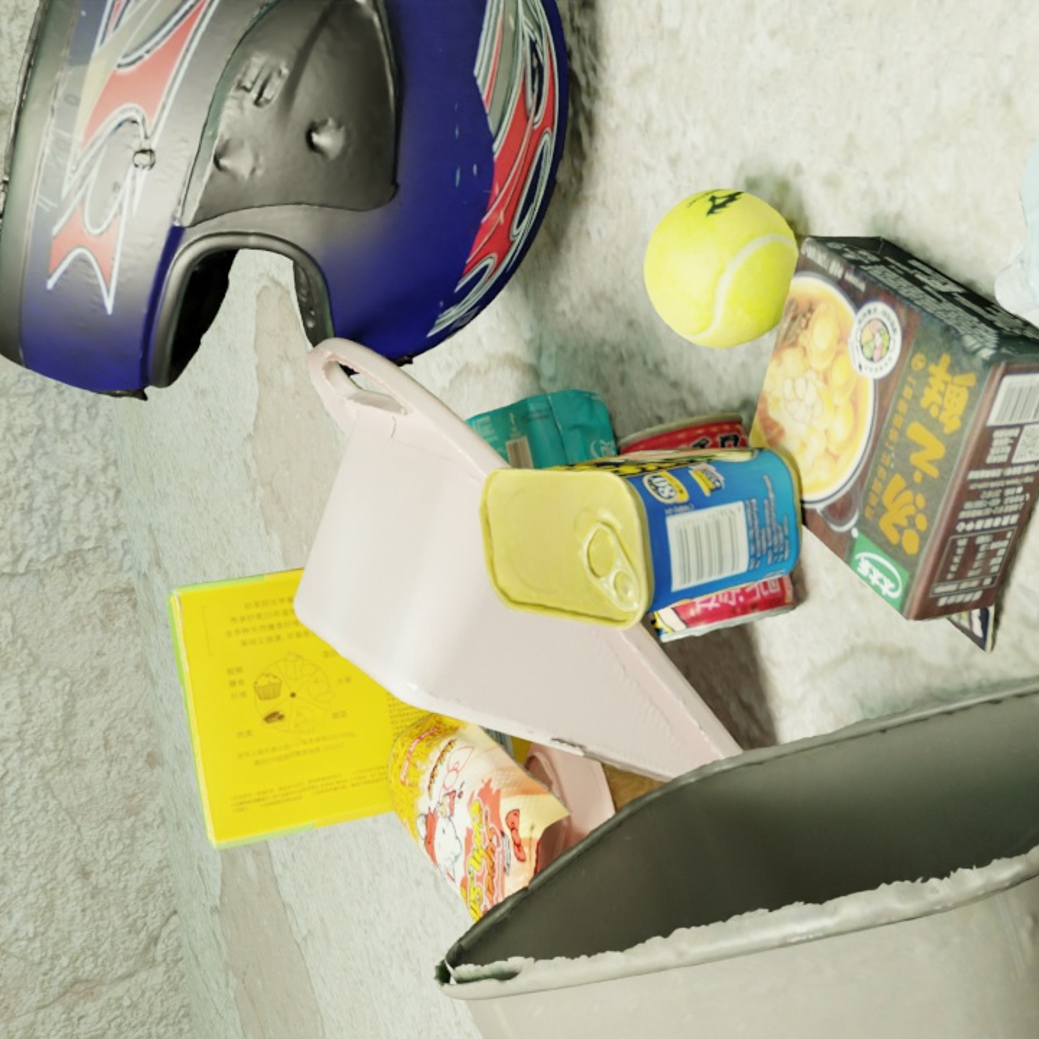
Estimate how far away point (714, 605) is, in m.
0.569
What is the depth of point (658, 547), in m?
0.484
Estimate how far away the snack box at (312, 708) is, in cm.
83.3
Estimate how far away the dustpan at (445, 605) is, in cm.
65.7
